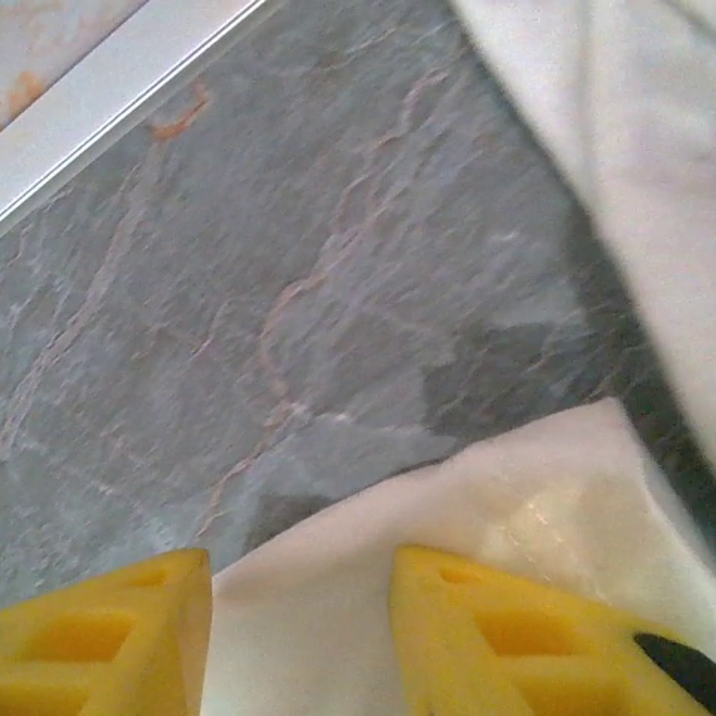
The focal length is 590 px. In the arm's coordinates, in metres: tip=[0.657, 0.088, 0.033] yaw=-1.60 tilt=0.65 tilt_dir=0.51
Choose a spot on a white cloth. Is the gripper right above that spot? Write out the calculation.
White cloth: at (560, 500)
Going straight down, the gripper lands at: (310, 566)
Gap right in the image ~ 0.039 m
Gap up in the image ~ 0.012 m
Image right, in the arm's axes = (cos(yaw), sin(yaw)) = (cos(-1.60), sin(-1.60)) = (-0.029, -1.000)
Image up, in the arm's axes = (-sin(yaw), cos(yaw)) = (1.000, -0.029)
Move = gap right * image right + gap up * image up = 0.039 * (-0.029, -1.000) + 0.012 * (1.000, -0.029) = (0.011, -0.039) m
Goal = tip + move = (0.657, 0.088) + (0.011, -0.039) = (0.668, 0.049) m
Distance to move = sqrt(0.011**2 + (-0.039)**2) = 0.041 m
Lined up (within 0.02 m)? 0.041 >= 0.02, so no
